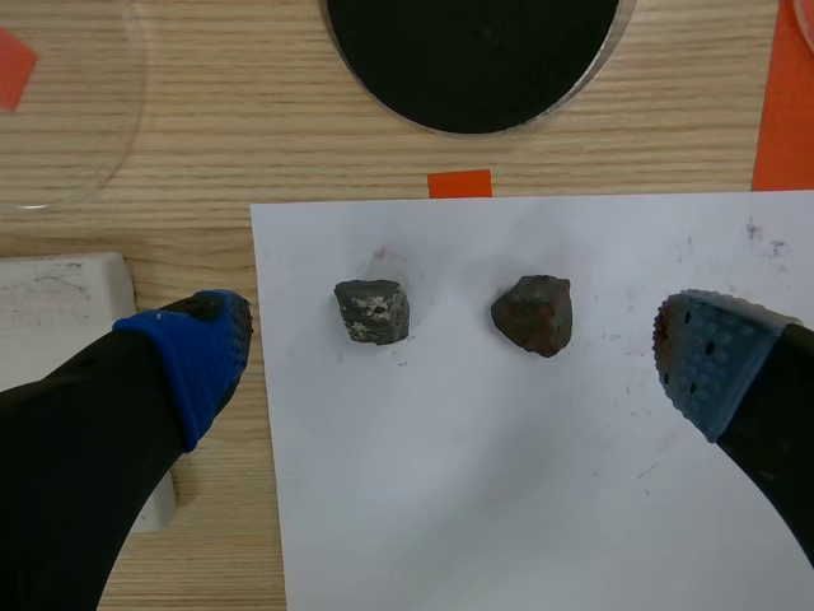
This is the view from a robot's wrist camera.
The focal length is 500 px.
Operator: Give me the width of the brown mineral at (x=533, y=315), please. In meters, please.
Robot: 0.025 m.
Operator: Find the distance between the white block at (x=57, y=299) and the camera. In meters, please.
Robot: 0.158 m.
